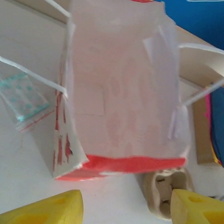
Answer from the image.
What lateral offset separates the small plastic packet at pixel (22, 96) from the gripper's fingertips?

20.6 cm left

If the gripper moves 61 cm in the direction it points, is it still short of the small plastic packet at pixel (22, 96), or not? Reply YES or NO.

NO

